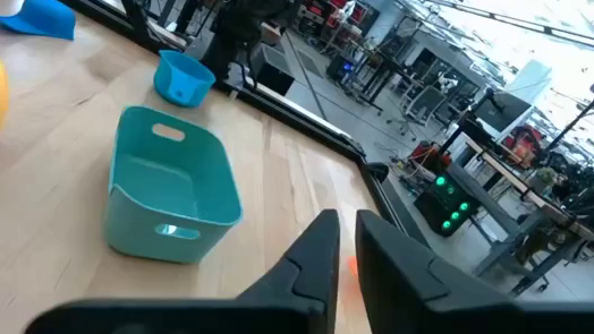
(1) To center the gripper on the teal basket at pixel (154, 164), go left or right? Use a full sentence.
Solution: Measured against the claw, the teal basket at pixel (154, 164) lies left.
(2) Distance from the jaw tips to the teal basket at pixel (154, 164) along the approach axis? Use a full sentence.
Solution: The fingertips would draw level with the teal basket at pixel (154, 164) after a forward move of 0.273 metres.
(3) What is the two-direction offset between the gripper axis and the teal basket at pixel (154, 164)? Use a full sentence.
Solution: Aligning the claw with the teal basket at pixel (154, 164) in the gripper frame takes 0.176 metres left and 0.078 metres down.
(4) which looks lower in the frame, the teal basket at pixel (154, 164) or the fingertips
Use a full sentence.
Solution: In the frame, the fingertips appear lower than the teal basket at pixel (154, 164).
